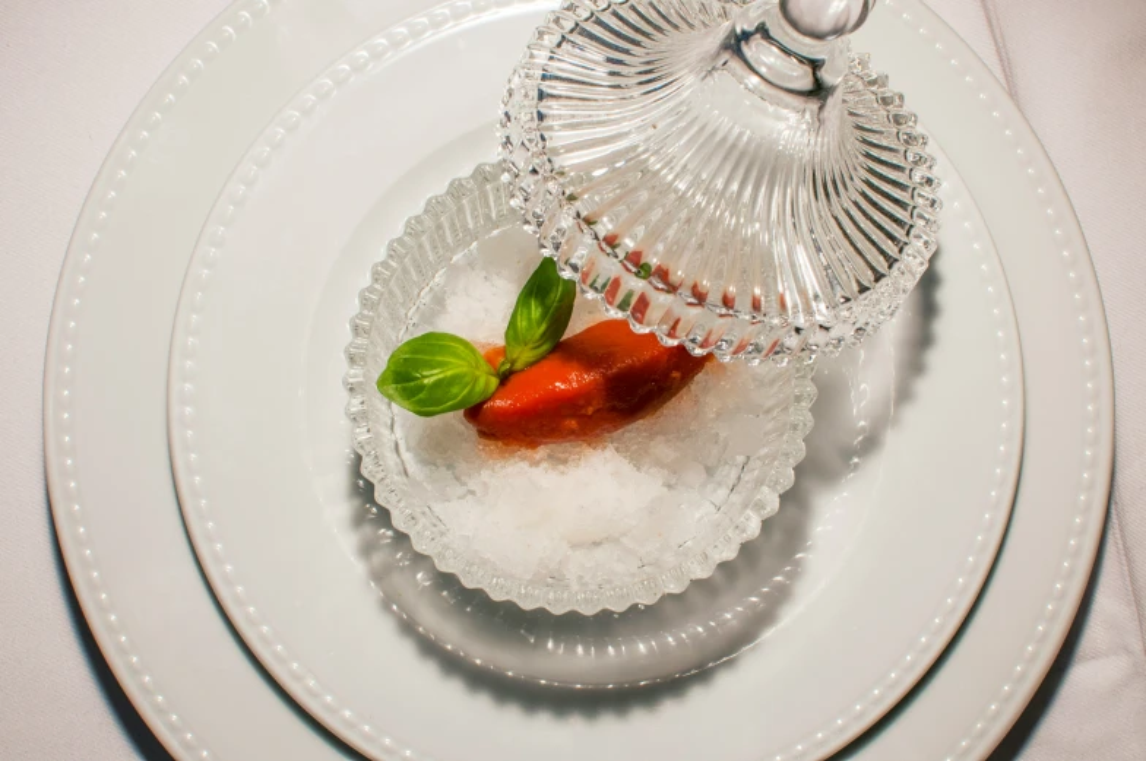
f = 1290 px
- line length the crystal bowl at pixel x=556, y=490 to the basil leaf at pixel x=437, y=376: 5.2 centimetres.
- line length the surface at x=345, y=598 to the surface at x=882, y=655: 15.6 centimetres.
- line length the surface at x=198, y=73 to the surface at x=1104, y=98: 29.5 centimetres.
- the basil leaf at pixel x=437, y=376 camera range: 34.0 centimetres.
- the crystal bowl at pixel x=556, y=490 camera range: 36.7 centimetres.
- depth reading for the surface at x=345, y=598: 37.4 centimetres.
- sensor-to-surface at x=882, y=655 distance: 37.2 centimetres.
